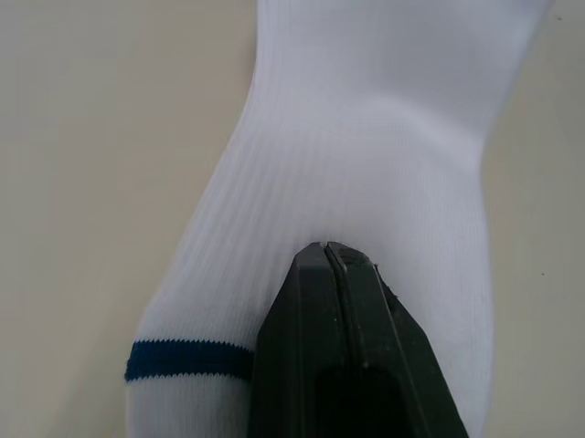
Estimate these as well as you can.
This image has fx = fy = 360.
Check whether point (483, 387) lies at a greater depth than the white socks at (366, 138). Nope.
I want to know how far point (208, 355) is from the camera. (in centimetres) 7.1 cm, roughly.
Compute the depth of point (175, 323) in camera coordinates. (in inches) Close to 2.9 in.
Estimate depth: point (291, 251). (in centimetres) The depth is 9.3 cm.
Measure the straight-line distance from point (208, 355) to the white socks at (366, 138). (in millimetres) 82 mm or so.
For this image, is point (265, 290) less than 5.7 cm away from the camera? Nope.
